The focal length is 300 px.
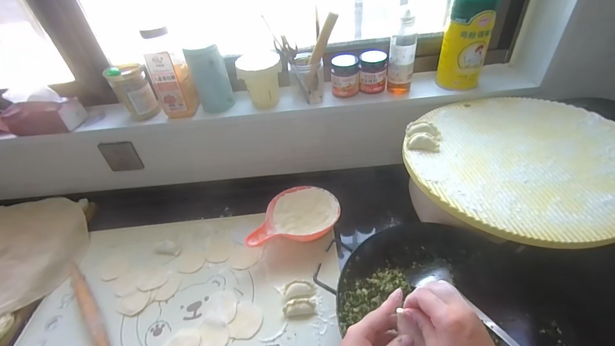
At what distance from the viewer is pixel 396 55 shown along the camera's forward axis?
68.8 cm

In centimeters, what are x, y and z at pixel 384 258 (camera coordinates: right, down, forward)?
(15.6, 17.2, 61.1)

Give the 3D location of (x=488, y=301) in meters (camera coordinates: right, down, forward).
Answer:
(0.328, 0.233, 0.546)

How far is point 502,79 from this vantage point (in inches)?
31.64

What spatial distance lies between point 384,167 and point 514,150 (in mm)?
287

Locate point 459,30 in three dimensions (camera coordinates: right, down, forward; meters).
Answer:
(0.330, -0.310, 0.653)

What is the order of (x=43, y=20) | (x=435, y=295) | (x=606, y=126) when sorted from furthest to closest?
(x=43, y=20) > (x=606, y=126) > (x=435, y=295)

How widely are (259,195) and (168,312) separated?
1.190ft

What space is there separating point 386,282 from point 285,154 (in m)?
0.508

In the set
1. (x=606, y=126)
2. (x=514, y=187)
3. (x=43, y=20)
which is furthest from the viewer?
(x=43, y=20)

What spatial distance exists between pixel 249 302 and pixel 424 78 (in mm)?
686

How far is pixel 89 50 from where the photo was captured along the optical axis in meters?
0.770

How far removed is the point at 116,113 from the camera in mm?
792

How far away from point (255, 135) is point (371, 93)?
353 millimetres

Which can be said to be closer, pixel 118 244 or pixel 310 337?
pixel 310 337

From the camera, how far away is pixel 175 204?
2.682ft

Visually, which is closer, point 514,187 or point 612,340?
point 514,187

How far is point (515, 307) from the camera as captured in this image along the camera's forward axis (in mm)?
511

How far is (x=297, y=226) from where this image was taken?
0.732 m

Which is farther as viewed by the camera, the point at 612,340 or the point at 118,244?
the point at 118,244

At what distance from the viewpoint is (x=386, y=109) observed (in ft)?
2.572

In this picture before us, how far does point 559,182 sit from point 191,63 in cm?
76.0

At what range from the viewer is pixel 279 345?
54.8 cm
